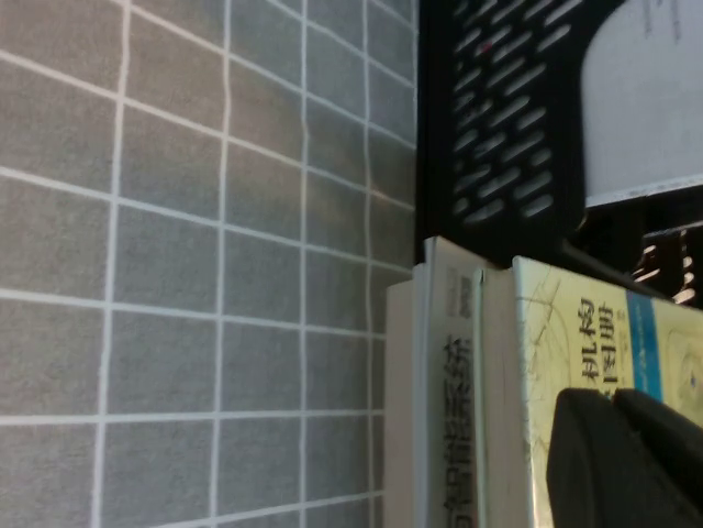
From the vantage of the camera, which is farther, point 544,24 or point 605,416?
point 544,24

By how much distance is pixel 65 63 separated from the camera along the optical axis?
9.91 inches

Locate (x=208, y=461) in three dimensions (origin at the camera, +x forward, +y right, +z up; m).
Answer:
(0.269, -0.056, -0.076)

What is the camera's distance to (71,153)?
0.247 metres

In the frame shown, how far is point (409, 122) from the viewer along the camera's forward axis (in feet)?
1.388

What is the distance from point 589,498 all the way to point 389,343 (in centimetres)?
27.5

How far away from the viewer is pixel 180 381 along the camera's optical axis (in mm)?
265

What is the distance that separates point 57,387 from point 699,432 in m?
0.201

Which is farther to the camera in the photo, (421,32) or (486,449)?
(421,32)

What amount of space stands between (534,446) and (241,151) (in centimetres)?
18.6

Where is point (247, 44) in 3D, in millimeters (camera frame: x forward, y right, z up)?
(327, -49, 112)

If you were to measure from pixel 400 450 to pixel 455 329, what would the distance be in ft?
0.221

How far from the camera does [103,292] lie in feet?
0.811

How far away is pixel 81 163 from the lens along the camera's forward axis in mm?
250

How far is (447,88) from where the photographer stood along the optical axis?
1.374ft

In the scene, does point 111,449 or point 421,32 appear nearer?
point 111,449

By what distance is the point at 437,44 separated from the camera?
43.4cm
